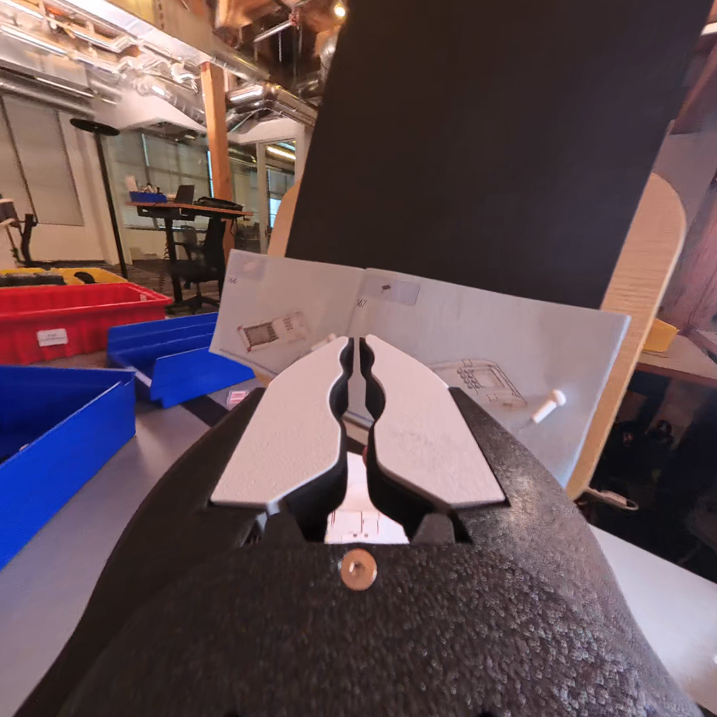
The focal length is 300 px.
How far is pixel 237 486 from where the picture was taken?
67mm

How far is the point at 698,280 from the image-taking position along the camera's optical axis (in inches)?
67.87

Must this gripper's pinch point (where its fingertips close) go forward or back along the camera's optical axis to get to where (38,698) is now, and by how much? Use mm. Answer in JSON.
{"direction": "back", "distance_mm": 104}

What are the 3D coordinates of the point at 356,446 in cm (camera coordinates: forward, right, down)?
(48.2, -0.3, 14.2)

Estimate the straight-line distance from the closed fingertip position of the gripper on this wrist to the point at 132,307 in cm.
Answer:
74.9

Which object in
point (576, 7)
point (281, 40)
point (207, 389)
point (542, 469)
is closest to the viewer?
point (542, 469)

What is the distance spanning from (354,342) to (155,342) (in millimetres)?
595

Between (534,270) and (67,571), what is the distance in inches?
18.65

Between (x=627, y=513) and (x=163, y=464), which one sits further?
(x=627, y=513)

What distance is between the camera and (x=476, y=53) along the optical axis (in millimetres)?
226

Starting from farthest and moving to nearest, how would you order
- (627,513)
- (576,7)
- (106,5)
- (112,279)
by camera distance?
(106,5), (627,513), (112,279), (576,7)

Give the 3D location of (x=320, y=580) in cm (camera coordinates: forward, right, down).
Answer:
(4.8, -0.6, 3.6)

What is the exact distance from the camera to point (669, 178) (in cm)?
231.5

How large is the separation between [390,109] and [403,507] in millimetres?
316

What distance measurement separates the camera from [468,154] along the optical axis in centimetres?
22.7

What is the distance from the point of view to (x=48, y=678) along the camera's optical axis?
0.042m

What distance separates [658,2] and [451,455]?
11.58 inches

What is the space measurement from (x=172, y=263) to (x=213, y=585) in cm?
410.3

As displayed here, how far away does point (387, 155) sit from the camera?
262mm

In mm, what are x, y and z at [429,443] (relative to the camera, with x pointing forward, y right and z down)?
(77, 18, 22)

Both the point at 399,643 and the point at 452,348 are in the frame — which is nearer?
the point at 399,643

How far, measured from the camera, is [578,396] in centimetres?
19.0

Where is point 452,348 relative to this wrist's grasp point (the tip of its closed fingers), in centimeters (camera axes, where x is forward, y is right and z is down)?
(8.1, 7.1, 0.1)

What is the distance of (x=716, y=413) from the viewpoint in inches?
48.94

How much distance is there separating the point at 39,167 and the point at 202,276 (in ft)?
14.650

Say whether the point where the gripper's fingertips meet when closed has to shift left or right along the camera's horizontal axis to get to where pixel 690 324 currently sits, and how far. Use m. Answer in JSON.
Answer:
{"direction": "right", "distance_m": 1.938}

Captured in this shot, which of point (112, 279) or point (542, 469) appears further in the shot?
point (112, 279)
